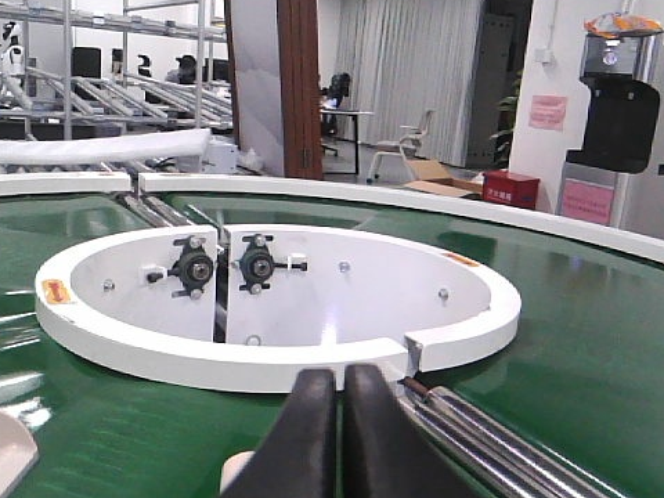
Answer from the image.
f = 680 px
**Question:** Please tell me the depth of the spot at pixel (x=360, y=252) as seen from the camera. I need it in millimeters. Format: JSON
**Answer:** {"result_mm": 1196}

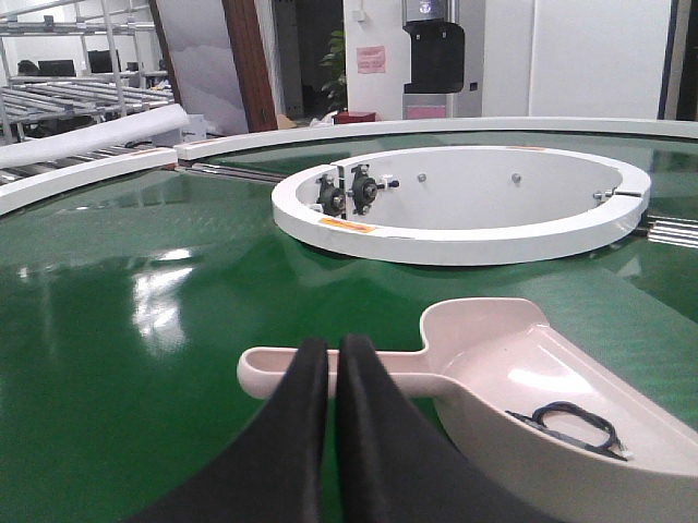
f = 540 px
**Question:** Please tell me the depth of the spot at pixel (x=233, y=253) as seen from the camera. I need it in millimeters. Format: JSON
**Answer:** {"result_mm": 721}

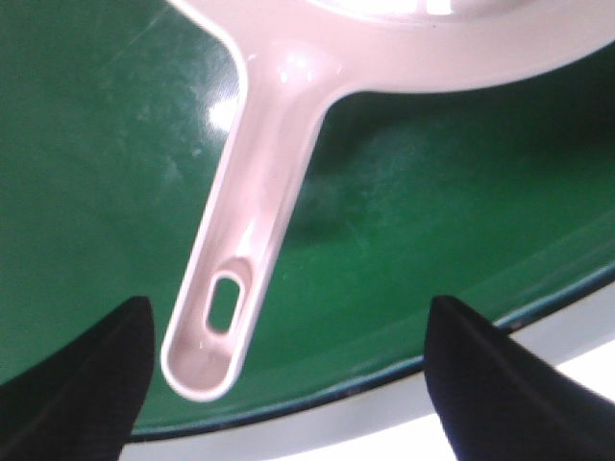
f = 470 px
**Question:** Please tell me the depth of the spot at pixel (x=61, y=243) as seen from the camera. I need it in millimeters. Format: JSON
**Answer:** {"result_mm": 305}

